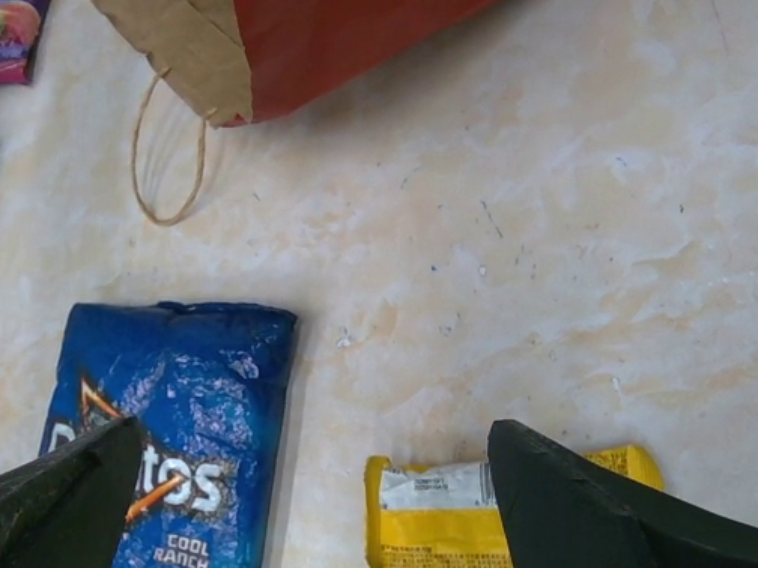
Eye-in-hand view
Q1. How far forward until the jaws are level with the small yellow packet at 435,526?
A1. 28 millimetres

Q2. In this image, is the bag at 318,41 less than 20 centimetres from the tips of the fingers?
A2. Yes

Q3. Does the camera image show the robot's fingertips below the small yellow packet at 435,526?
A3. No

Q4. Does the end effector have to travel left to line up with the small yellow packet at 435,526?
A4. No

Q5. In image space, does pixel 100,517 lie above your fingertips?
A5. No

